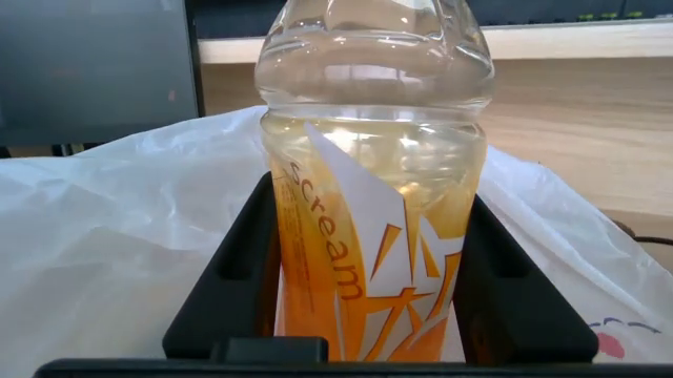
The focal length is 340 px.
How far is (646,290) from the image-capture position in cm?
13.9

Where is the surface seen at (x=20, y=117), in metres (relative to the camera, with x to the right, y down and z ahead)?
(-0.253, -0.059, 0.277)

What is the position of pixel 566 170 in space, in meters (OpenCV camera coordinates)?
(0.225, -0.018, 0.331)

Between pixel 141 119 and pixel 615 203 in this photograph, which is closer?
pixel 141 119

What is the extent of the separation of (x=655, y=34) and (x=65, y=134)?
414 mm

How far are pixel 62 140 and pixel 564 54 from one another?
375 millimetres

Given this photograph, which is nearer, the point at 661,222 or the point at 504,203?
the point at 504,203

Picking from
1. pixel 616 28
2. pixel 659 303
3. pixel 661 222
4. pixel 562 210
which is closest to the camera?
pixel 659 303

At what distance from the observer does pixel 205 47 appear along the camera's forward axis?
0.892ft

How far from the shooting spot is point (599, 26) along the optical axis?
8.02 inches

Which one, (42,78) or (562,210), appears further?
(42,78)

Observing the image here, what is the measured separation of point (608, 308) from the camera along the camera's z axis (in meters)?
0.147

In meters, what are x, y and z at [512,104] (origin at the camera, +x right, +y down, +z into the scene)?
(0.165, -0.079, 0.317)

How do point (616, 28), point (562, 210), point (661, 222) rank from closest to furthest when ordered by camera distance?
1. point (562, 210)
2. point (616, 28)
3. point (661, 222)

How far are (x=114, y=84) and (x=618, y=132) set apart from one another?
1.405 ft

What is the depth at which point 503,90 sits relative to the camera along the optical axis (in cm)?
31.4

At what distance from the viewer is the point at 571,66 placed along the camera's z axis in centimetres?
29.0

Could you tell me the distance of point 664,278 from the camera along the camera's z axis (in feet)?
0.456

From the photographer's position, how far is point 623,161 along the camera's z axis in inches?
12.31

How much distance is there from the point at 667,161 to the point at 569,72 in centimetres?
12.0

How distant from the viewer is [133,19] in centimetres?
25.7

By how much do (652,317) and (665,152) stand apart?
24.7cm

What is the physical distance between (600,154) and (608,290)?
22.7cm
